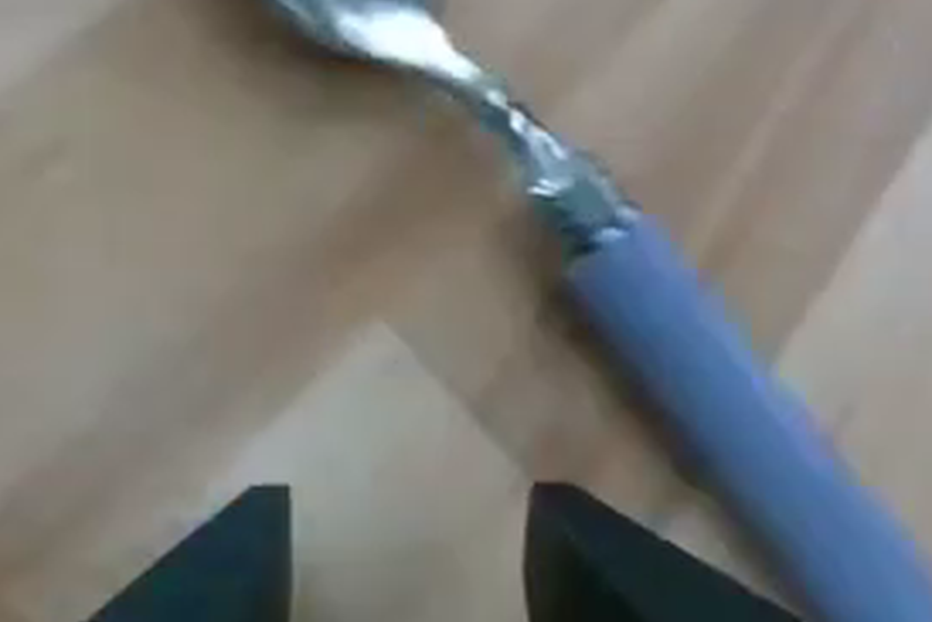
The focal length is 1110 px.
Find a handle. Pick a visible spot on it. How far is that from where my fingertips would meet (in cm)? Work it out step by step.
Where the fingertips would meet: at (425, 538), depth ≈ 11.0 cm
Handle: at (855, 569), depth ≈ 12.9 cm
Ahead = object depth − fingertip depth = 12.9 − 11.0 = 1.9 cm
Right of the fingertips ≈ 5.2 cm
Down from the fingertips ≈ 0.7 cm
Total distance = √(ahead² + right² + down²) = √(1.9² + 5.2² + 0.7²) = 5.6 cm
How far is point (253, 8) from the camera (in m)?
0.123
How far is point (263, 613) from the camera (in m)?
0.081
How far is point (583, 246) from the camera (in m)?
0.128
